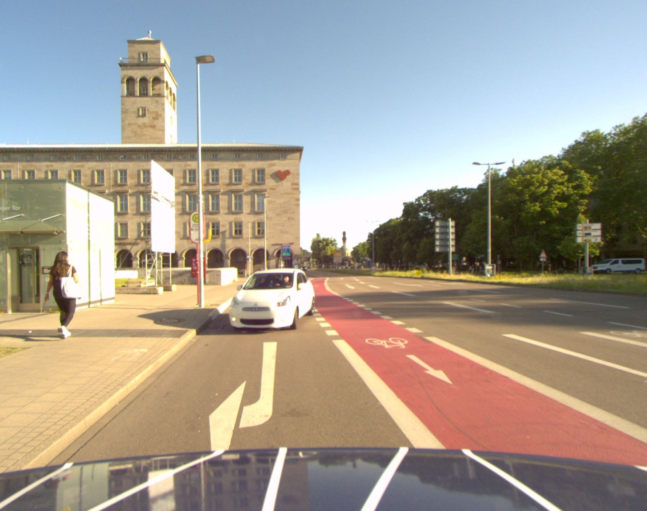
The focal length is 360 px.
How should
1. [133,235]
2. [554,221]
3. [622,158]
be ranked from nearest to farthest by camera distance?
[133,235] → [554,221] → [622,158]

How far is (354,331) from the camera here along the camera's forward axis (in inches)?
348

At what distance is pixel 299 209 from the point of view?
5626 cm

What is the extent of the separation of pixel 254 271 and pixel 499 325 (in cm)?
5159

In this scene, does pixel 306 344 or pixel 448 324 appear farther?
pixel 448 324

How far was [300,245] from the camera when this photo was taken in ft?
184

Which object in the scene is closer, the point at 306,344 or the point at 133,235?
the point at 306,344

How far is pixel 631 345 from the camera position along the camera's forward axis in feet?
23.9

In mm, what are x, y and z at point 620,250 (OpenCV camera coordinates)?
(60378, -867, 81649)

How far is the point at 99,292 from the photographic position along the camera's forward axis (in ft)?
41.0

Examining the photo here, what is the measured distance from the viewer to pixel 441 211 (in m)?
77.5

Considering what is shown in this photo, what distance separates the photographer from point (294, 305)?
28.7ft

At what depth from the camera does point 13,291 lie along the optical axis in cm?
1044

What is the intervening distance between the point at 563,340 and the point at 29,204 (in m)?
14.7

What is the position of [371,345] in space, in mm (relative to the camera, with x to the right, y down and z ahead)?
(918, 1851, 7392)

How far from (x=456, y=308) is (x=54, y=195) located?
1364cm

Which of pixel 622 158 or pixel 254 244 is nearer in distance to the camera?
pixel 254 244

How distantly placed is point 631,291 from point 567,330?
9738 mm

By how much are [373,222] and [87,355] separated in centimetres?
5404

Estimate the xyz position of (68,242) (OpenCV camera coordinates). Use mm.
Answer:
(-8215, -437, 10576)

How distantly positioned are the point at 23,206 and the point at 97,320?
4.51 meters

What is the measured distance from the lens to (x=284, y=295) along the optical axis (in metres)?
8.59

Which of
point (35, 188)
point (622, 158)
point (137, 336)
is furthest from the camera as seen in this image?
point (622, 158)
